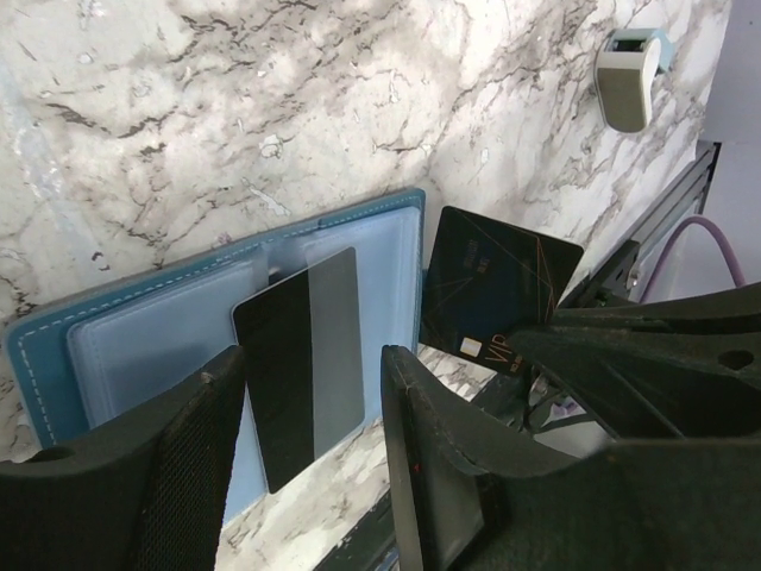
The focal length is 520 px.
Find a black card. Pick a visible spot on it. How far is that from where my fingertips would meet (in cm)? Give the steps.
Where the fingertips would meet: pixel (312, 356), depth ≈ 14.9 cm
Black card: pixel (502, 267), depth ≈ 21.0 cm
Forward = object depth - fingertip depth = 21.0 - 14.9 = 6.1 cm
Right of the fingertips ≈ 7.4 cm
Down from the fingertips ≈ -2.9 cm
Total distance = sqrt(forward^2 + right^2 + down^2) = sqrt(6.1^2 + 7.4^2 + (-2.9)^2) = 10.0 cm
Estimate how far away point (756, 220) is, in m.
0.593
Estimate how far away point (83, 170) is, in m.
0.123
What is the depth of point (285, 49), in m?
0.152
